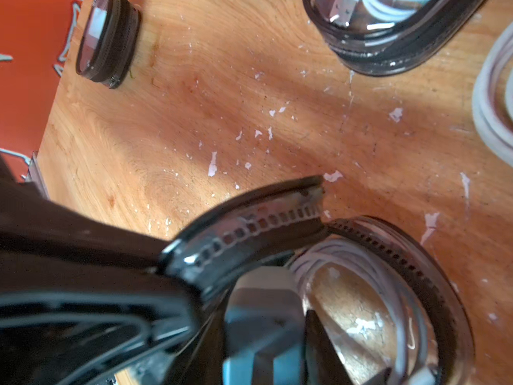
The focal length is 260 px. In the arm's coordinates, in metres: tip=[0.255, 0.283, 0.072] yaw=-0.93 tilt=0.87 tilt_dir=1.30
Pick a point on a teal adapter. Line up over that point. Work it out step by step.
Teal adapter: pixel (264, 312)
Spot straight below the gripper: (330, 294)
Gap right in the image ≈ 0.009 m, after correcting for the viewing angle (in raw pixels, the point is left of the landing spot)
Gap up in the image ≈ 0.008 m, after correcting for the viewing angle (in raw pixels, the point is below the landing spot)
Image right, in the arm's axes = (cos(yaw), sin(yaw)) = (cos(-0.93), sin(-0.93)) = (0.598, -0.802)
Image up, in the arm's axes = (-sin(yaw), cos(yaw)) = (0.802, 0.598)
Move = gap right * image right + gap up * image up = 0.009 * (0.598, -0.802) + 0.008 * (0.802, 0.598) = (0.012, -0.002) m
Goal = tip + move = (0.255, 0.283) + (0.012, -0.002) = (0.267, 0.281) m
Distance to move = sqrt(0.012^2 + (-0.002)^2) = 0.012 m
Already lined up (within 0.02 m)? 0.012 < 0.02, so yes
